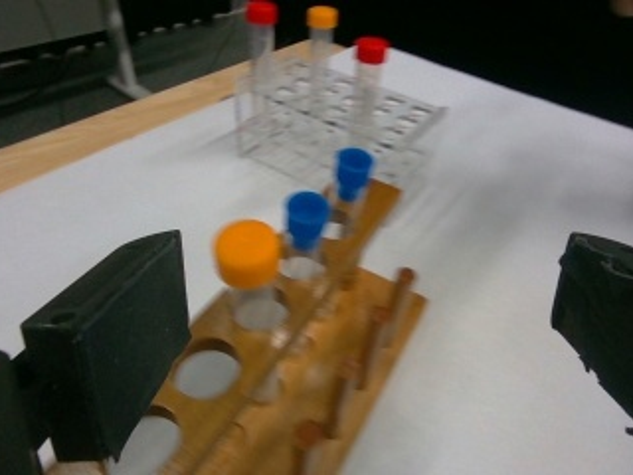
As far as I can tell, the spot at column 450, row 210 is 35.7 cm from the camera.
The estimated depth of the spot at column 268, row 189 from the camera is 36.0 cm.
From where the picture was taken, the spot at column 404, row 155 is about 30.3 cm away.
With the spot at column 250, row 260 set to zero depth, the spot at column 556, row 238 sits at 21.1 cm.
